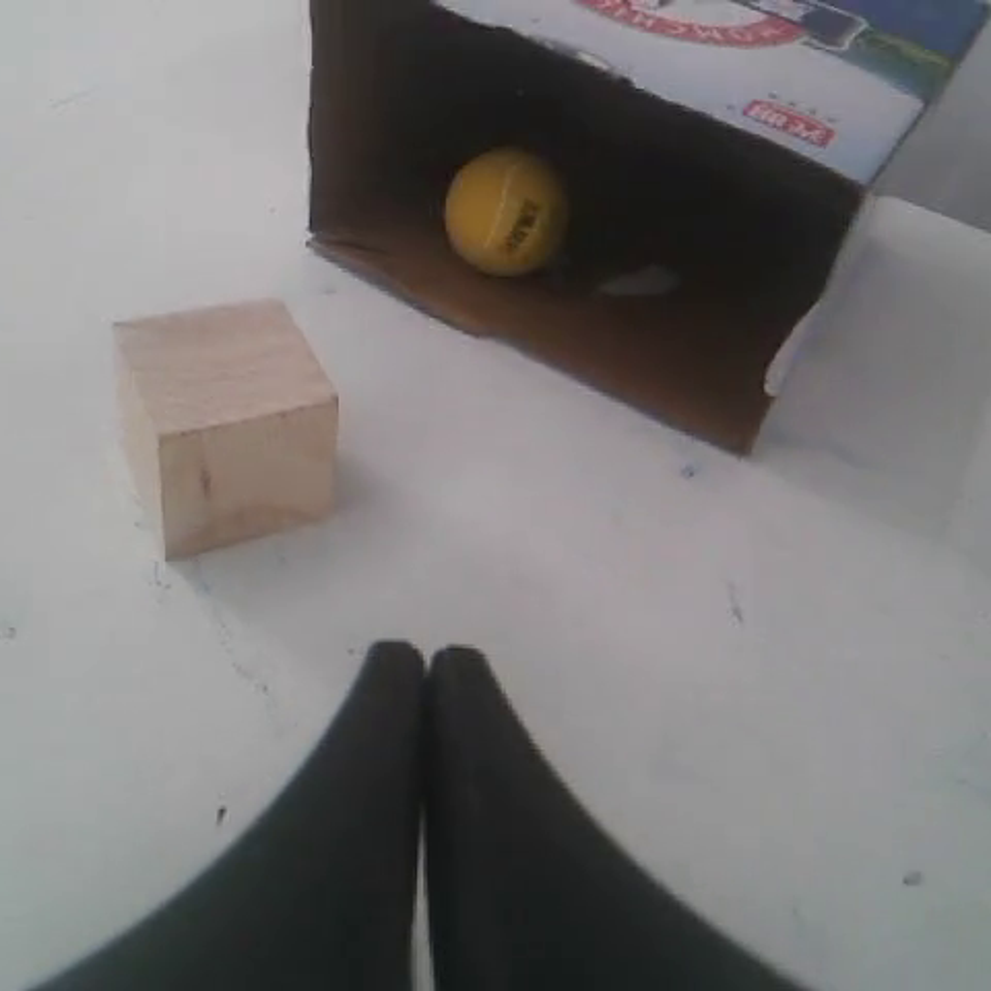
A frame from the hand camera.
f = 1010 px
distance from fingertips to the light wooden cube? Give it in inches. Format: JSON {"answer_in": 8.9}
In the wrist cam, what up/down offset separates the end effector's pointing axis from the yellow tennis ball? Give it in inches. Format: JSON Count down as positive. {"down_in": -0.4}
Where does the cardboard box at 721,135 sit laterally compared with the fingertips? Give it in inches. Format: JSON Count right as positive. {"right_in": 4.3}
How far must I push the gripper forward so the fingertips line up with the cardboard box at 721,135? Give it in inches. Format: JSON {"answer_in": 10.9}
Relative to where the hand is now, is the yellow tennis ball left or right? Format: JSON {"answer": "right"}
find the forward offset of the yellow tennis ball from the fingertips along the tool axis
Give it in inches. Format: JSON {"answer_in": 14.7}
how about the cardboard box at 721,135, up or down from the gripper axis in the gripper cam? Format: JSON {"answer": "up"}
